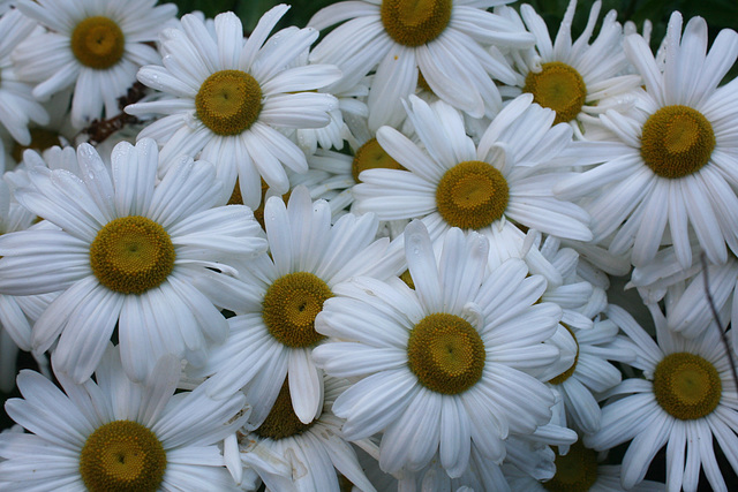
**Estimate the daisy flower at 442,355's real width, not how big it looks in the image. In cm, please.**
7.0 cm

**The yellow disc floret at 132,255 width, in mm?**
24 mm

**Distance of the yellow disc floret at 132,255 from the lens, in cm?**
31.2 cm

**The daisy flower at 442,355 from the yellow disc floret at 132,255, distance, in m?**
0.093 m

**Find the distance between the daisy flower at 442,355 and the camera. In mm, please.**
306 mm

